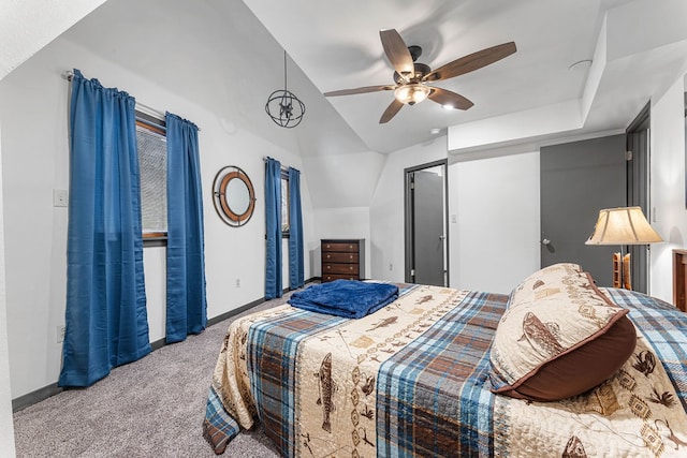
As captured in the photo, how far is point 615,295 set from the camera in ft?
4.80

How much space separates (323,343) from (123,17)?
2.83 metres

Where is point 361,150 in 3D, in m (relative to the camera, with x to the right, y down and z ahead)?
(0.29, -1.30, 4.65)

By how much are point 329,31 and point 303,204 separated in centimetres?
352

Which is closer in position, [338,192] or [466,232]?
[466,232]

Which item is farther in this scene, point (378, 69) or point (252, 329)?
point (378, 69)

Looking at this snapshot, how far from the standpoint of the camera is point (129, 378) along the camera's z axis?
6.84 ft

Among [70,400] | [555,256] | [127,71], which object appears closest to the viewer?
[70,400]

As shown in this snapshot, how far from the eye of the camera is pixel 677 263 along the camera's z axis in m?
1.64

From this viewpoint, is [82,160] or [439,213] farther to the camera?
[439,213]

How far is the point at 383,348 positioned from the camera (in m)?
1.19

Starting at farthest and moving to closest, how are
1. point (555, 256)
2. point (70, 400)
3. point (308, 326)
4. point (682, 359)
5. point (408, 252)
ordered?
point (408, 252), point (555, 256), point (70, 400), point (308, 326), point (682, 359)

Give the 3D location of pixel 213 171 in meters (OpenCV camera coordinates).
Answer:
(-1.51, -0.67, 3.24)

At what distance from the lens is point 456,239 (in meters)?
3.87

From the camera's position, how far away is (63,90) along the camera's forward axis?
76.9 inches

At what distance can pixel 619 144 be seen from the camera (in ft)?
9.14

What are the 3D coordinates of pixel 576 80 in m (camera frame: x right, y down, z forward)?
(2.08, -1.32, 2.49)

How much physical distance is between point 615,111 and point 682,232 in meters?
1.38

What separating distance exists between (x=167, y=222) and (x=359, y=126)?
2.40 meters

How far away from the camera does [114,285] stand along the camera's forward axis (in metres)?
2.20

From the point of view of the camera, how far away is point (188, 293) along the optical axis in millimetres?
2895

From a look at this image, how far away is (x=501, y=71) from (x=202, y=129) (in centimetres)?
299

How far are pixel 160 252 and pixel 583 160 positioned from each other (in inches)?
173
